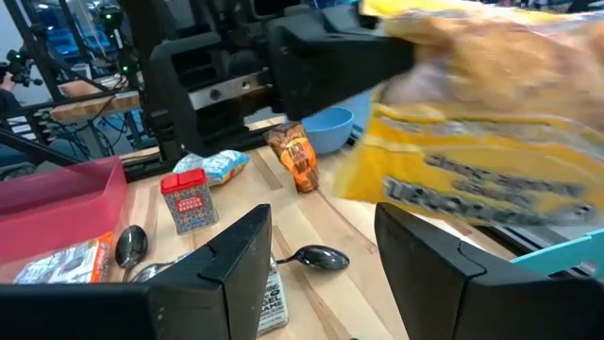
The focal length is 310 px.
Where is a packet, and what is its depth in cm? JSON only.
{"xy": [286, 138], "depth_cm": 51.1}
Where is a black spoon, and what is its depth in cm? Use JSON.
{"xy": [130, 248], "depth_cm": 42.2}
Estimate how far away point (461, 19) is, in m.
0.13
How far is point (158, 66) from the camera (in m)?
0.15
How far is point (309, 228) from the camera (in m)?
0.45
